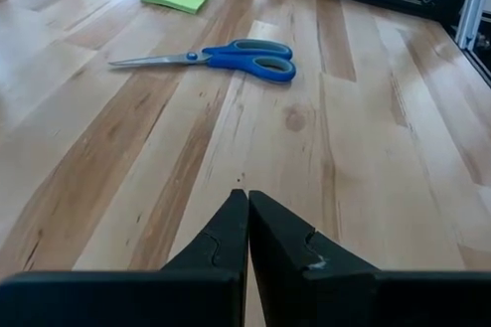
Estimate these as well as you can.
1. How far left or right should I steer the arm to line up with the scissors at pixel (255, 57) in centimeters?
2.2 centimetres right or so.
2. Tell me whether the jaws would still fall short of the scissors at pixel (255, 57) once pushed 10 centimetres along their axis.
yes
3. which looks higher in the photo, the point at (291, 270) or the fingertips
The fingertips are higher in the photo.
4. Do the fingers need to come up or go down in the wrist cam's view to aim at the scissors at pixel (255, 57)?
The answer is up.
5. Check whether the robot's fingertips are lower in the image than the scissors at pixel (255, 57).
Yes.
